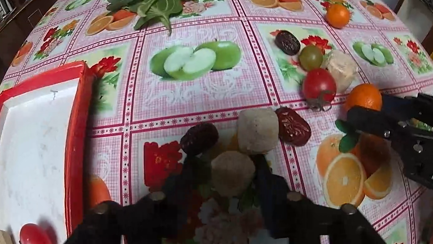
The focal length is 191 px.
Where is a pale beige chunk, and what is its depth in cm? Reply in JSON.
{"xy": [233, 173], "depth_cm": 10.2}
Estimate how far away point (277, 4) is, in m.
0.234
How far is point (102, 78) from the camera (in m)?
0.164
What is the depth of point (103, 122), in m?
0.140
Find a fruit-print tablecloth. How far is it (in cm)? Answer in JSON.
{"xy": [196, 88], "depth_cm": 15.6}
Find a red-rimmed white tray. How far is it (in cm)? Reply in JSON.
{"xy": [78, 113], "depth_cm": 11.3}
